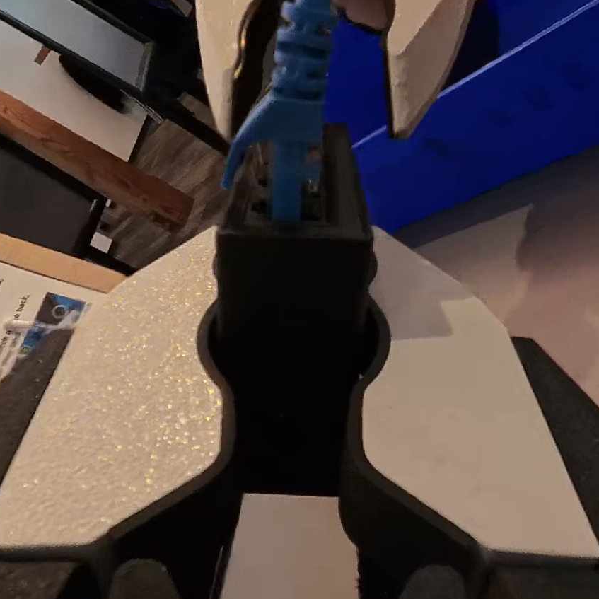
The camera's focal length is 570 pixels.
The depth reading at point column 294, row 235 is 8.5 centimetres.
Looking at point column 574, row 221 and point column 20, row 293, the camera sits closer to point column 574, row 221.
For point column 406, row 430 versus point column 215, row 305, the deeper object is point column 215, row 305.
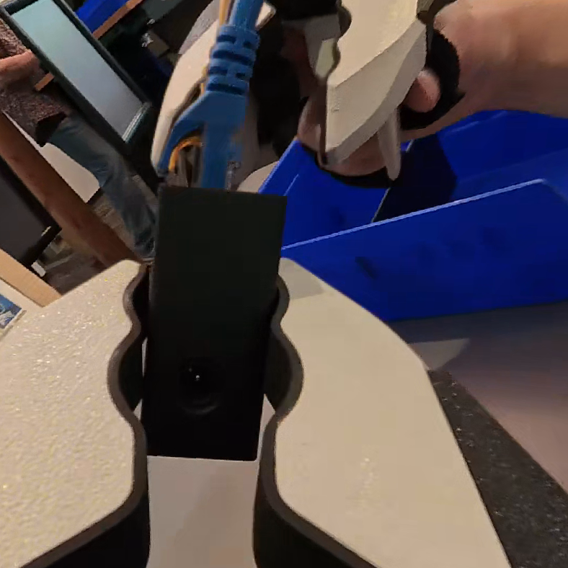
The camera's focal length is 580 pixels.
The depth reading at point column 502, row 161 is 56.1 centimetres.
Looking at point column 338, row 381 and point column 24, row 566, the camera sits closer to point column 24, row 566.
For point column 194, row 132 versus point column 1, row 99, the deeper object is point column 1, row 99.
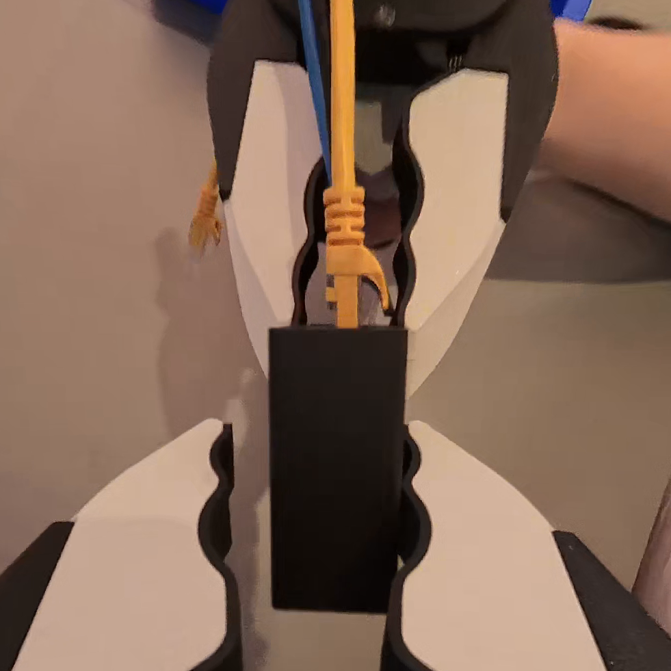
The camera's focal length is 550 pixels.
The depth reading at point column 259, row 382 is 36.4 centimetres.
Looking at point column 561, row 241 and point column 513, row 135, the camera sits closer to point column 513, row 135.
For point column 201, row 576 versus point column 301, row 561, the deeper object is point column 301, row 561.
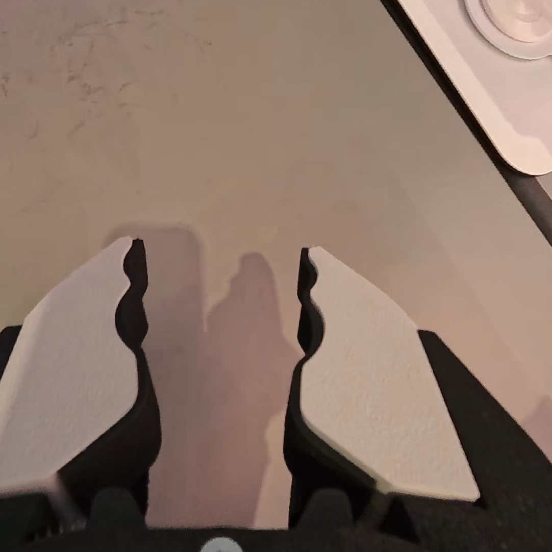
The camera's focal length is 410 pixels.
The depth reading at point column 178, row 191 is 21.9 centimetres.
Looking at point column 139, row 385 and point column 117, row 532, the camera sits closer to point column 117, row 532.
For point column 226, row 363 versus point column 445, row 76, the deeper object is point column 445, row 76.
